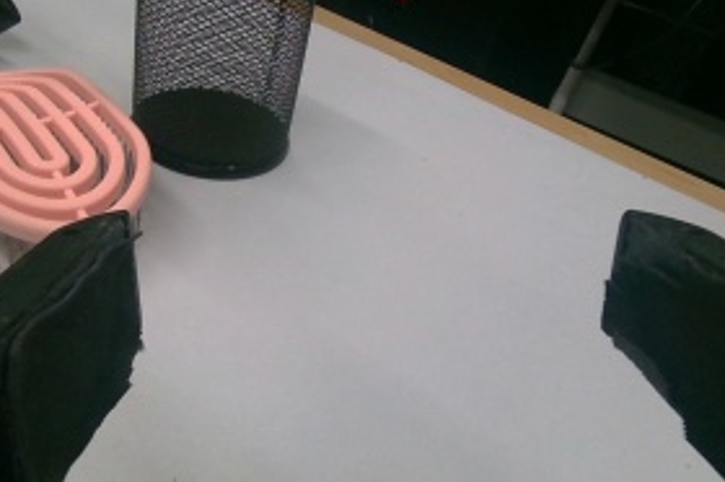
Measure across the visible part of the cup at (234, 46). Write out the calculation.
True size: about 7.6 cm
Edge pixels: (135, 46), (306, 46)
Size in the image = 306 - 135 = 171 px
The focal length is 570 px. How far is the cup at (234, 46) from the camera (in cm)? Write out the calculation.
Distance = focal length * true size / size in the image = 570 * 7.6 / 171 = 25.3 cm
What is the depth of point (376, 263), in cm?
24.8
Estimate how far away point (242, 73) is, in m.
0.242
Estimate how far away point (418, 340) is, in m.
0.216
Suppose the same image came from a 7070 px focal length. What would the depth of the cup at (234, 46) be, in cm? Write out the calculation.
Distance = focal length * true size / size in the image = 7070 * 7.6 / 171 = 314.2 cm
